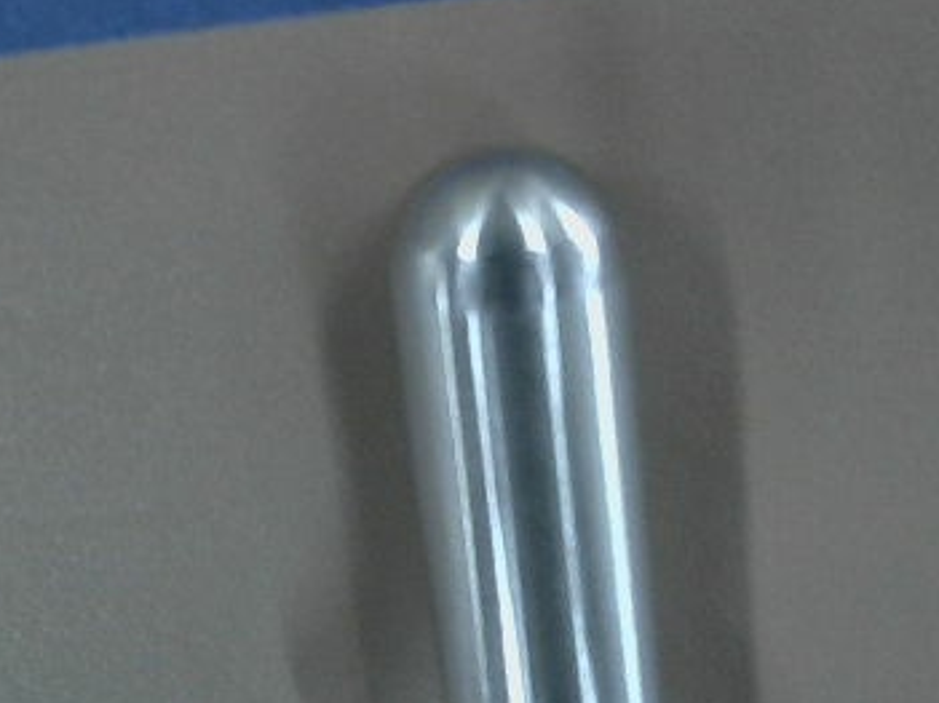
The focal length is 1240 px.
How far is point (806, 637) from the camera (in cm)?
15.5
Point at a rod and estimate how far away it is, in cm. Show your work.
Location: (509, 292)
Edge pixels: (427, 534), (640, 515)
Size in the image = √((640 − 427)² + (534 − 515)²) = 214 px
Physical size ≈ 2.4 cm
Depth = focal length × physical size ÷ size in the image = 1240 × 2.4 ÷ 214 = 13.9 cm
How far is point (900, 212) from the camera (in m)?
0.139
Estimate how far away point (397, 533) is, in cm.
15.0
